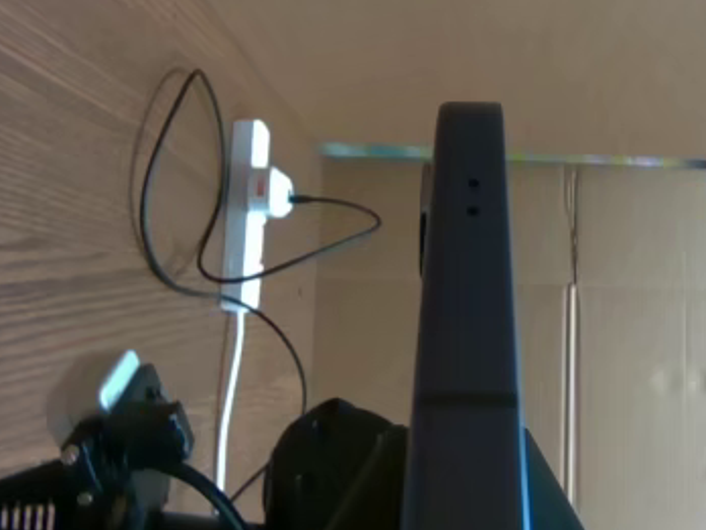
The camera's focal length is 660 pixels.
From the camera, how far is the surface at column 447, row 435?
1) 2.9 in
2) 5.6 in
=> 1
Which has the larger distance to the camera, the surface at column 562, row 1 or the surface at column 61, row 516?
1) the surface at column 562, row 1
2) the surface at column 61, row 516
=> 1
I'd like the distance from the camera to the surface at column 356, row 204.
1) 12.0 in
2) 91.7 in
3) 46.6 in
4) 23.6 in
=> 3
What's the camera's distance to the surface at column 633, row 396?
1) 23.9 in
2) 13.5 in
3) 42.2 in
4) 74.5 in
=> 3
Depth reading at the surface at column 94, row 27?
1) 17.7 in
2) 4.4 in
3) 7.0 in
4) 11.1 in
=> 1
